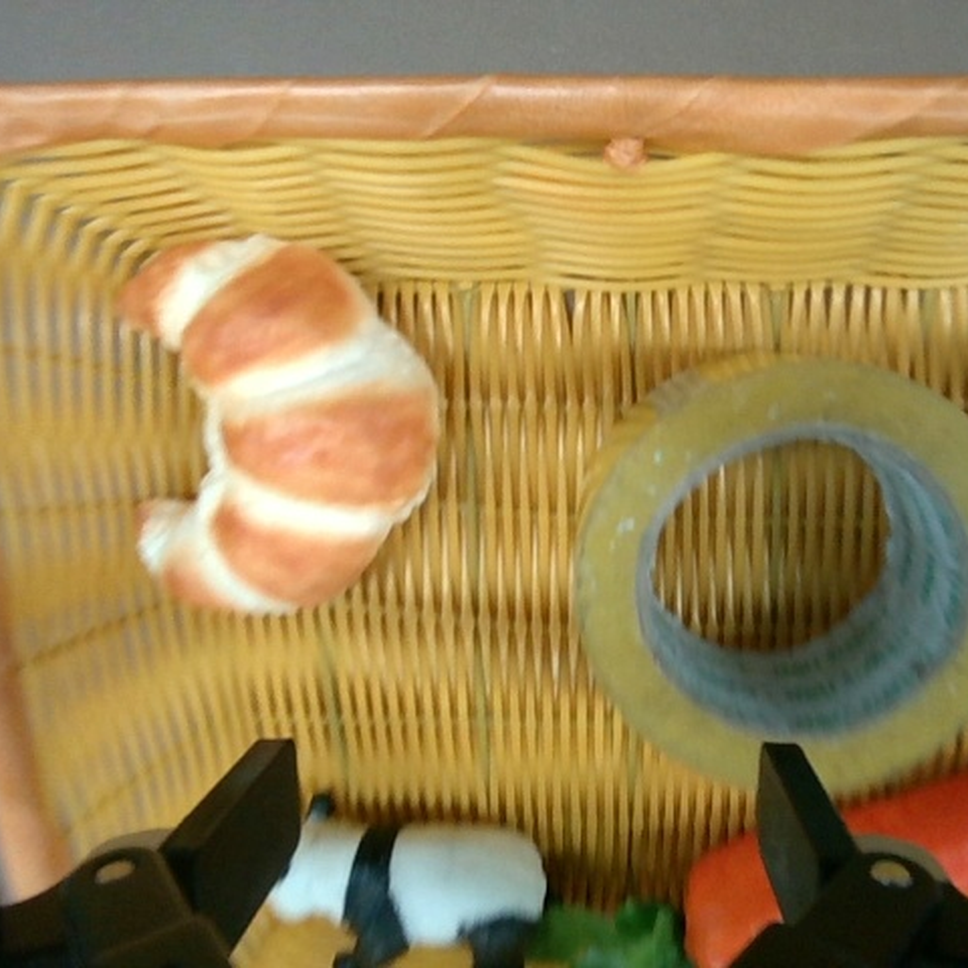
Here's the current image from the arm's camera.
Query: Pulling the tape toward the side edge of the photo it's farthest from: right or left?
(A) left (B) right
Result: A
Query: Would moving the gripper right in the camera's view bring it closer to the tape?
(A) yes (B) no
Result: A
